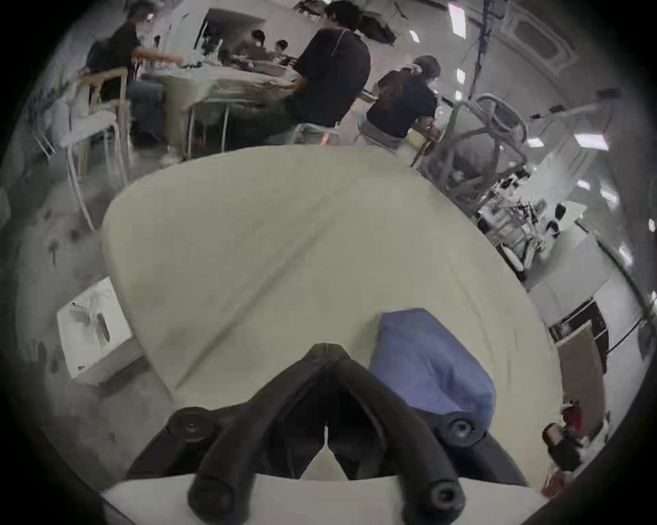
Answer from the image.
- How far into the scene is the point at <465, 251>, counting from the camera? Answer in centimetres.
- Somewhere near 50.0 cm.
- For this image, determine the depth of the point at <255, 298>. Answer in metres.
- Around 0.179 m.
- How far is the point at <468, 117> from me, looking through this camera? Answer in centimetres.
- The depth is 65.7 cm.
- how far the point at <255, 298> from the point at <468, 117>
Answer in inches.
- roughly 48.9 in
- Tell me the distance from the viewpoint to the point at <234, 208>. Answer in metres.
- It's about 0.241 m away.
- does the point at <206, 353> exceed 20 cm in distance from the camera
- Nope
